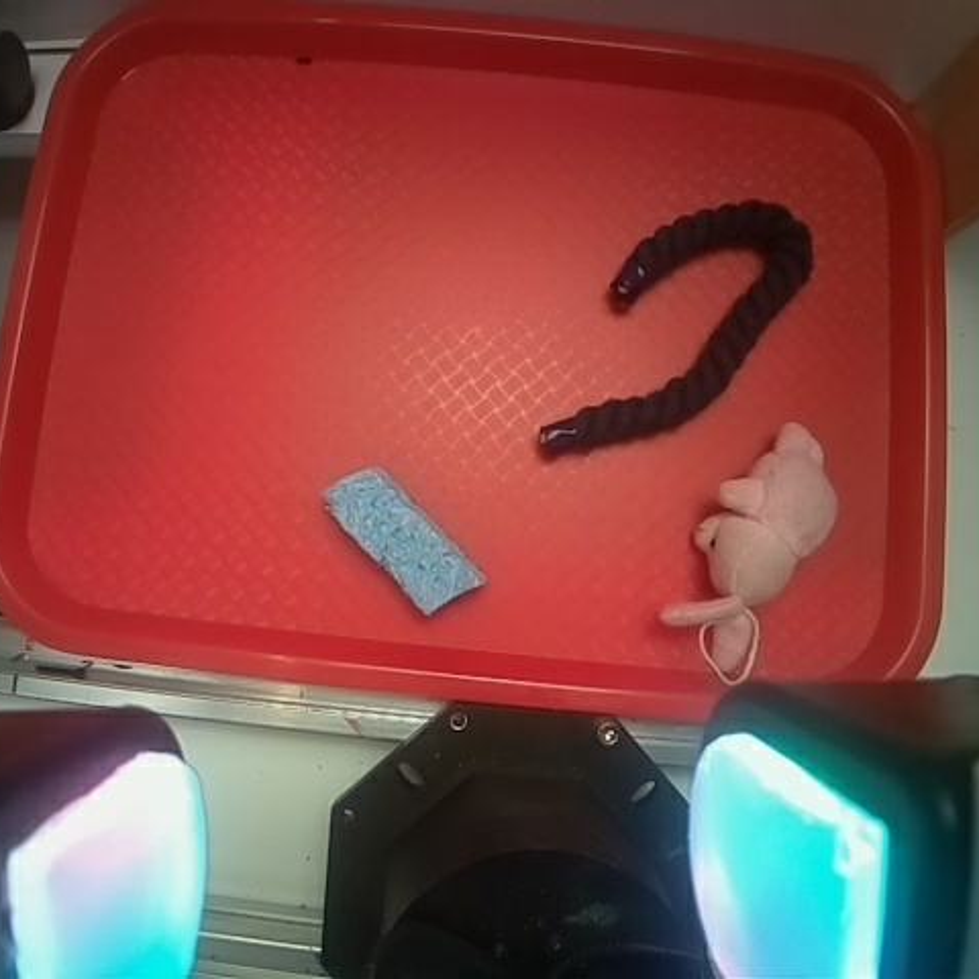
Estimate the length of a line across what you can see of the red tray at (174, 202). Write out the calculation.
Real size ≈ 41.5 cm
Edge pixels: (8, 314), (943, 404)
Size in the image = √((943 - 8)² + (404 - 314)²) = 939 px
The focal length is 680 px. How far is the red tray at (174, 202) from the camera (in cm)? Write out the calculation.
Depth = focal length × real size / size in the image = 680 × 41.5 / 939 = 30.1 cm
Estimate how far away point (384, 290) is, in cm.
30.3
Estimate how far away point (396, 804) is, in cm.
25.9
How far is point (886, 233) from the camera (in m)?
0.300
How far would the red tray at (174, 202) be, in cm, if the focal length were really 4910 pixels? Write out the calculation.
Depth = focal length × real size / size in the image = 4910 × 41.5 / 939 = 217.0 cm
